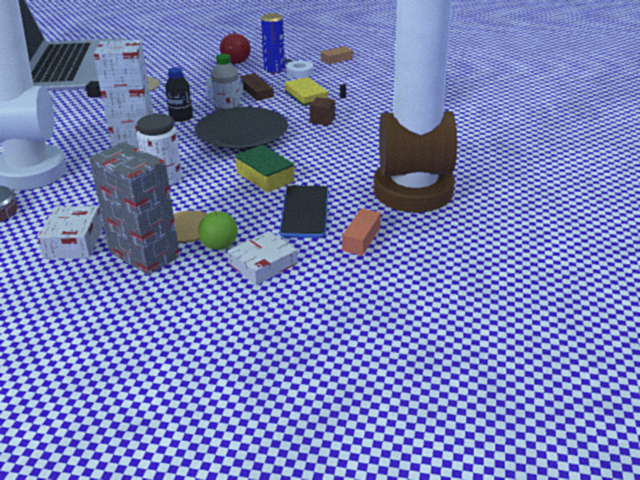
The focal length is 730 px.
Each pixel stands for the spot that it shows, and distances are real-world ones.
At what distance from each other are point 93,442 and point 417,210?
0.65 meters

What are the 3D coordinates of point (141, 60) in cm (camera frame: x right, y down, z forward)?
(-33.2, -33.4, 136.1)

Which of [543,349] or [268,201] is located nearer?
[543,349]

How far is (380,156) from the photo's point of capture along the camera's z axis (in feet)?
4.25

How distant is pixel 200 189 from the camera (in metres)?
1.34

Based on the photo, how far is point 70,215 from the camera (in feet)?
3.91

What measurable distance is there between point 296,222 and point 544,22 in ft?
4.06

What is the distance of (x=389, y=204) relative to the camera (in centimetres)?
127.0

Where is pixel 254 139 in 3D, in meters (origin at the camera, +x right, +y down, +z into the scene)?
(-0.134, -0.205, 1.492)

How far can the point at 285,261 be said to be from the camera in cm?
112.3

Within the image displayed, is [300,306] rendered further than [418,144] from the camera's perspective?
No

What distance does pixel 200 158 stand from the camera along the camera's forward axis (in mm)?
1437

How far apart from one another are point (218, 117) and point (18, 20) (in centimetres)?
44.2

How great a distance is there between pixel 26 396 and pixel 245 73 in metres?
1.08

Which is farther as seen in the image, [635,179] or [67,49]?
[67,49]

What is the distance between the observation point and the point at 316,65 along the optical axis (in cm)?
183.2

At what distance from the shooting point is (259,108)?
1577 mm
